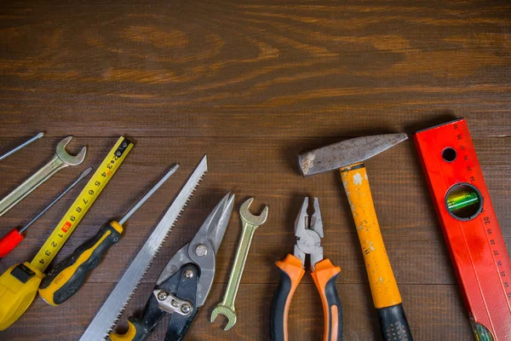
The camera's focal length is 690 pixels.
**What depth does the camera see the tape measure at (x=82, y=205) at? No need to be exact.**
The camera is 0.65 metres from the tape measure at (x=82, y=205).

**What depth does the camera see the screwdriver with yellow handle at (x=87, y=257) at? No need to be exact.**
The camera is 0.63 metres from the screwdriver with yellow handle at (x=87, y=257).

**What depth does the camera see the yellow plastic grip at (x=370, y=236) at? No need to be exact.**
The camera is 0.63 metres from the yellow plastic grip at (x=370, y=236).

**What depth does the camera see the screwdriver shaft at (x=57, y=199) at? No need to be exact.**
The camera is 0.65 metres from the screwdriver shaft at (x=57, y=199).

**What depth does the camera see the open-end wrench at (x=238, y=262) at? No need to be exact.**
The camera is 0.64 metres from the open-end wrench at (x=238, y=262).

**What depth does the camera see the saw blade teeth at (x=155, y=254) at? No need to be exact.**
The camera is 0.65 metres from the saw blade teeth at (x=155, y=254).

